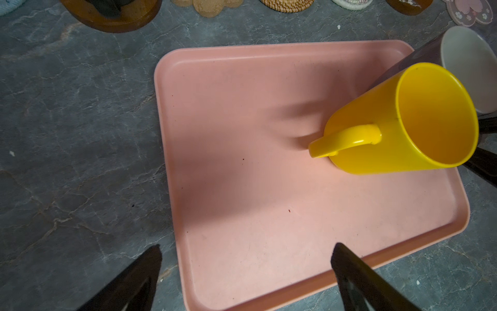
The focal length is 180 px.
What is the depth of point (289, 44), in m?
0.229
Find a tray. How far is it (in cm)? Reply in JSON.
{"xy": [266, 205], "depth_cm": 19.8}
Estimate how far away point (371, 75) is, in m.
0.261
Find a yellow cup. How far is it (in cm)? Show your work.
Location: (378, 143)
Opposite edges: (388, 79), (396, 171)
Size in the image = √((396 - 388)² + (171 - 79)²) = 92 px
Real size ≈ 7.4 cm
Distance = focal length · real size / size in the image = 180 · 7.4 / 92 = 14.5 cm
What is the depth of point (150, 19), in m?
0.208
